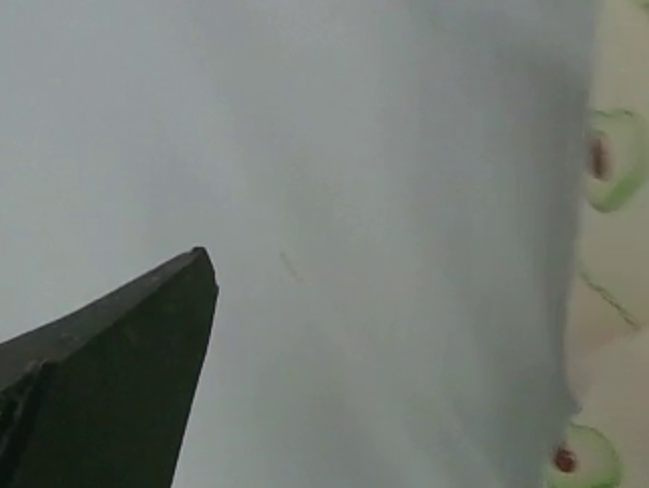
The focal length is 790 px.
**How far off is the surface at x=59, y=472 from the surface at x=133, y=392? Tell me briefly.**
Just about 2.1cm.

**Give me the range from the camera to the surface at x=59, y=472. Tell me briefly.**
It's 10.1cm away.

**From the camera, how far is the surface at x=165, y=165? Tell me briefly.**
The camera is 59.5cm from the surface at x=165, y=165.

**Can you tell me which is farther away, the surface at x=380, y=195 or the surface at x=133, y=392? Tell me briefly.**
Looks like the surface at x=380, y=195.

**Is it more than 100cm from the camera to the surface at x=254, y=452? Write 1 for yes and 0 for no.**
0

